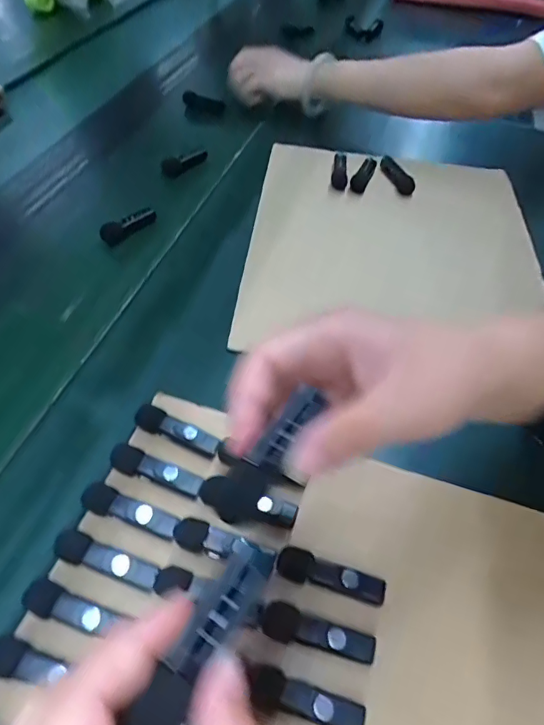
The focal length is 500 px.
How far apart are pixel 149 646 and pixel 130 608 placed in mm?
161

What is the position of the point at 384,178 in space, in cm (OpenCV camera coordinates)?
(13.5, -22.1, 60.0)

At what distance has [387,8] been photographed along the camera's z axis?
1095 millimetres

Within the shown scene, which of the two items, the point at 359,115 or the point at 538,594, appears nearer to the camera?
the point at 538,594

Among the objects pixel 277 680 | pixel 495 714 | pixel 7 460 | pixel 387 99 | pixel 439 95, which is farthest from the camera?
pixel 387 99

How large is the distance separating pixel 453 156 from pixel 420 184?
17.1cm

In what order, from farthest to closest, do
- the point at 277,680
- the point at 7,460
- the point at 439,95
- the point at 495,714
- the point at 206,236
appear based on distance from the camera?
the point at 439,95, the point at 206,236, the point at 7,460, the point at 495,714, the point at 277,680

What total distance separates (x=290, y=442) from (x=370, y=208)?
472 millimetres

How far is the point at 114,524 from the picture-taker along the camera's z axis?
31.6 centimetres

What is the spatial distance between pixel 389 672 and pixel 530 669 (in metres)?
0.09

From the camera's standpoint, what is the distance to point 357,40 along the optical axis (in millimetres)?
946

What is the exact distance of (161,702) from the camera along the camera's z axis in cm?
14.0

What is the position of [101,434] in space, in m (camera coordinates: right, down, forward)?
(-0.127, 0.054, 0.373)

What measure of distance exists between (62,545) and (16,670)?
0.212 ft

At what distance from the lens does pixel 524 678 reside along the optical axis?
0.31 meters

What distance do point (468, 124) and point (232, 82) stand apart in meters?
0.34

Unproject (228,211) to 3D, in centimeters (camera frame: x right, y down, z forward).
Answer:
(-5.2, -17.9, 59.3)

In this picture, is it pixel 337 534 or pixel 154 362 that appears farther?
pixel 154 362

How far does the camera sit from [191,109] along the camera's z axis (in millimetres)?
736

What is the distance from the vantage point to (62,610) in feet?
0.93

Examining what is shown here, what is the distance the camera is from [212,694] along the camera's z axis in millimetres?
141

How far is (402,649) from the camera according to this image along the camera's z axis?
0.33 metres
